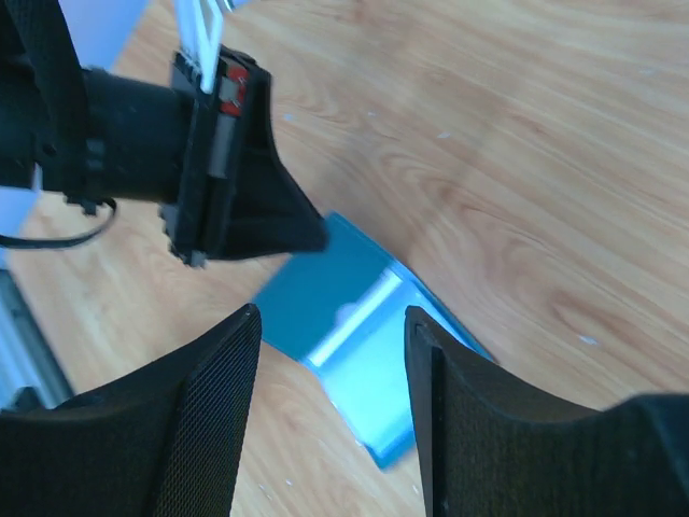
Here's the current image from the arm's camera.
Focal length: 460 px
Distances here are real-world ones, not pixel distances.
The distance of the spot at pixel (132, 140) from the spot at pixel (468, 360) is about 17.0 centimeters.
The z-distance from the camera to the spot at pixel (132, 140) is 19.8 centimeters.
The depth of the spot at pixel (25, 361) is 53.9 centimeters.
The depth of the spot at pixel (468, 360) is 9.7 centimeters.
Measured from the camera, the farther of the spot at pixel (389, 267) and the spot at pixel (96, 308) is the spot at pixel (96, 308).
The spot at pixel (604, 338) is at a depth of 25.8 centimeters.
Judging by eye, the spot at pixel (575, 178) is 27.9 centimeters from the camera.
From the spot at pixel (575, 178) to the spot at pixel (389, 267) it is 12.8 centimeters.
